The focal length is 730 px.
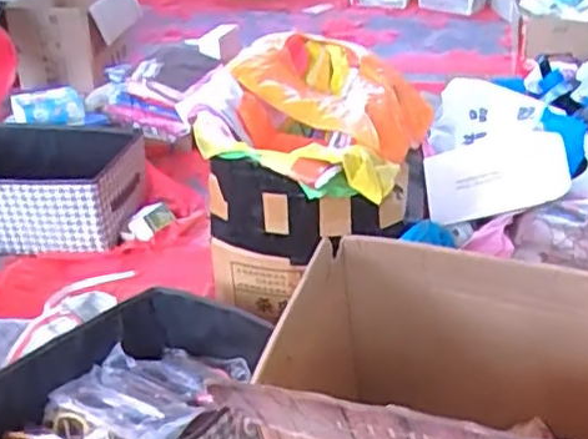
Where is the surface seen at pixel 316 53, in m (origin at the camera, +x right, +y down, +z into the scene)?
(0.041, -0.299, 1.316)

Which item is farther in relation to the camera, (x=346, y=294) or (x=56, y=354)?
(x=56, y=354)

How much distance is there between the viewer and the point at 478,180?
118.7 centimetres

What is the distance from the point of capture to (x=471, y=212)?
1203 mm

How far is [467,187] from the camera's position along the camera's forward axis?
1.195 meters

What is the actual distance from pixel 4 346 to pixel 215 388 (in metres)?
0.783

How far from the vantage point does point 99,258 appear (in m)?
1.542

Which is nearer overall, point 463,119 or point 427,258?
point 427,258

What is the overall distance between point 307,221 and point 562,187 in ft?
1.450

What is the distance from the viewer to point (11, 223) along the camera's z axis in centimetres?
167.2

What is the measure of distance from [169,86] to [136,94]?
100 millimetres

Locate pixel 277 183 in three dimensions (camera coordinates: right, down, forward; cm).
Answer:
(-2.2, -4.9, 100.4)

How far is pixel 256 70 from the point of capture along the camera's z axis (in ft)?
4.077

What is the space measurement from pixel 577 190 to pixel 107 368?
3.058ft

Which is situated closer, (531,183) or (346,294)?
(346,294)

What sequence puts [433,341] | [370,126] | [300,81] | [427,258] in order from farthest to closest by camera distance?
1. [300,81]
2. [370,126]
3. [433,341]
4. [427,258]

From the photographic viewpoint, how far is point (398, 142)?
125.5 cm

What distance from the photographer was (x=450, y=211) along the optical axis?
1.198 m

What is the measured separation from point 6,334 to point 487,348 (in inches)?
30.99

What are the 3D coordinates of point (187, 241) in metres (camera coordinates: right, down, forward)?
(-0.233, 0.048, 1.618)

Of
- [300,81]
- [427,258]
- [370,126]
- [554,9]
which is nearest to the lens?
[427,258]

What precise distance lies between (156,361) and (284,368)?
426 millimetres

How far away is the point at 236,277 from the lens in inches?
44.15
